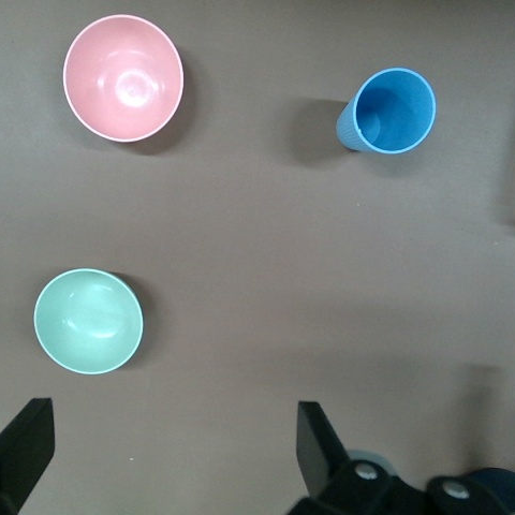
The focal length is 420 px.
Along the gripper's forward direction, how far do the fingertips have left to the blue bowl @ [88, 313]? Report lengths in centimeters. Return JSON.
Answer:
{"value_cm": 38.9}
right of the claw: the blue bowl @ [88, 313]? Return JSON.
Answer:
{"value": false}
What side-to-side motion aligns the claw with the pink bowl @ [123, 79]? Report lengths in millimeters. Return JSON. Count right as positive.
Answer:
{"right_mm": -86}
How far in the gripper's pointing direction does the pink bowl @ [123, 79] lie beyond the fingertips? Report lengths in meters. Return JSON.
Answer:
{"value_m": 0.370}
